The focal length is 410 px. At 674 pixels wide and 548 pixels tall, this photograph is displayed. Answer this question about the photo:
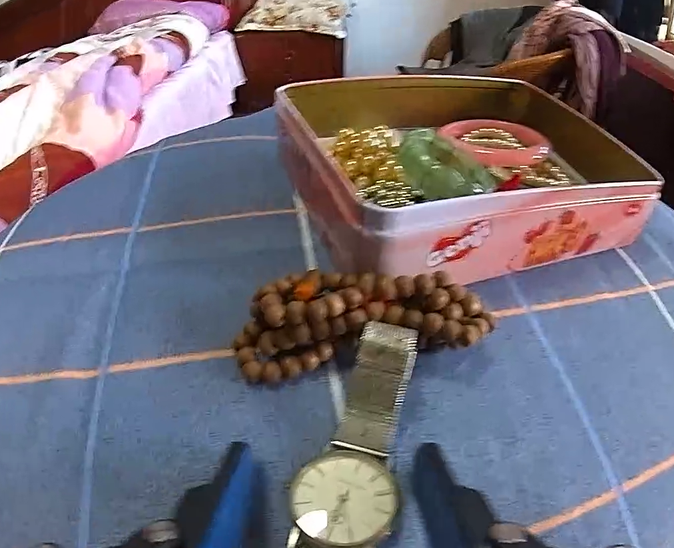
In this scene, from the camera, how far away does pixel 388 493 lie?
103 millimetres

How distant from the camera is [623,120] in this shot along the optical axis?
1.196m

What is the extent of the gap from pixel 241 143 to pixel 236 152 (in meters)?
0.013

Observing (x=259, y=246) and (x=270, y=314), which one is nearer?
(x=270, y=314)

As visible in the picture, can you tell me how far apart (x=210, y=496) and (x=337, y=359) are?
7.6 centimetres

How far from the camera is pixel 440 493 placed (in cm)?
8.6

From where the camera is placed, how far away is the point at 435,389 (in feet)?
0.457

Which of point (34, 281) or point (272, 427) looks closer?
point (272, 427)

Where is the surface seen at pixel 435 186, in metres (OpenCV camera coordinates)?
(0.047, -0.043, 0.192)

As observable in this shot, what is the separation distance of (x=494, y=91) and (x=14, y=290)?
13.58 inches

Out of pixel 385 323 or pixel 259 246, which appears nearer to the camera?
pixel 385 323

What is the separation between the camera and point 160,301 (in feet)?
0.552

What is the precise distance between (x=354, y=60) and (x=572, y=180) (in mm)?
2271

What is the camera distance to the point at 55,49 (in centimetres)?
123.7

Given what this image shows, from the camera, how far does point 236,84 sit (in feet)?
5.814

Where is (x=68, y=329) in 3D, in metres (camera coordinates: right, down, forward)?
(-0.120, 0.020, 0.153)

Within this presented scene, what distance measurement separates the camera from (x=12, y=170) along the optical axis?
43.0 cm

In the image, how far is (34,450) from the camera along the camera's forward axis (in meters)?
0.111

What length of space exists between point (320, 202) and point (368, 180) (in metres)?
0.042

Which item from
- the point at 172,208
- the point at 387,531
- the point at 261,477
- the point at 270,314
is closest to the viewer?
the point at 387,531

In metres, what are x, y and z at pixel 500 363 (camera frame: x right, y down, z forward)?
(0.064, 0.033, 0.148)

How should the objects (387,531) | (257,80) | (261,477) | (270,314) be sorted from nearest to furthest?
(387,531) → (261,477) → (270,314) → (257,80)

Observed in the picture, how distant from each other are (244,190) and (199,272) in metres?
0.070
